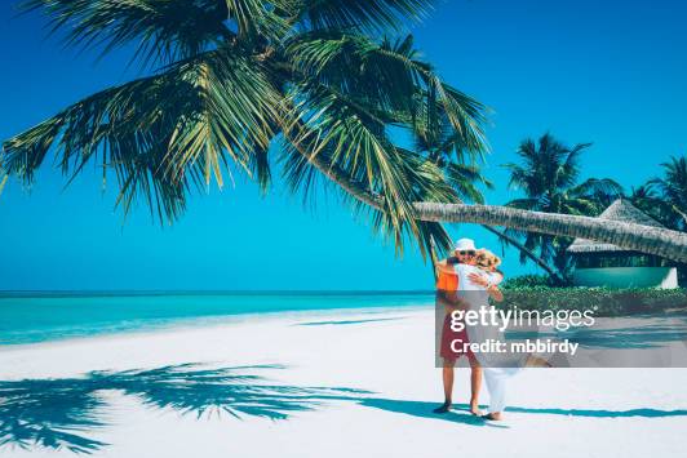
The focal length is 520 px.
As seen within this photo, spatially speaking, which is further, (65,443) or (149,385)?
(149,385)

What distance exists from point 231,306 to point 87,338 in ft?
107

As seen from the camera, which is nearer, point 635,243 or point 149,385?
point 635,243

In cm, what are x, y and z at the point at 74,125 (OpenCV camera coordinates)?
(-276, -106, 547)

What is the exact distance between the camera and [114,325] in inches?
1008

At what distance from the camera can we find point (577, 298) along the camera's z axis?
15216 millimetres

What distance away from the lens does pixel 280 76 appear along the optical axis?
5797 millimetres

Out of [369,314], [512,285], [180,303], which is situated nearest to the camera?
[512,285]

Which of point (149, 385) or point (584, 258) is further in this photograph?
point (584, 258)

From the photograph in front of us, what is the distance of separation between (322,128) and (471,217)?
64.3 inches

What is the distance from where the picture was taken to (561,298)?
1488 centimetres

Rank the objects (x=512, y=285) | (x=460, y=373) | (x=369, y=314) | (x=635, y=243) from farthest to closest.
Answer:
(x=369, y=314) → (x=512, y=285) → (x=460, y=373) → (x=635, y=243)

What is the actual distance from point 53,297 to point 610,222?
89698mm

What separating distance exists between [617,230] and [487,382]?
174cm

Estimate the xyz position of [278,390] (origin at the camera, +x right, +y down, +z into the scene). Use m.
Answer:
(-0.84, 2.09, 6.71)

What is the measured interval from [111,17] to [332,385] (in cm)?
506

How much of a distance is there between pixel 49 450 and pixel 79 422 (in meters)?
0.93

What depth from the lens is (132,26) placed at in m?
5.70

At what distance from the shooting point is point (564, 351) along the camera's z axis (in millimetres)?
7971

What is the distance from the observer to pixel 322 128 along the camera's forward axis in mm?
4793

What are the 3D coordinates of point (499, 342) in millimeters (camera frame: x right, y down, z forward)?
(1389, 1014, 4558)

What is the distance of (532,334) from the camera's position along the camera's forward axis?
11.9 meters

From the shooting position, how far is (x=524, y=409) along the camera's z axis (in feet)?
16.7
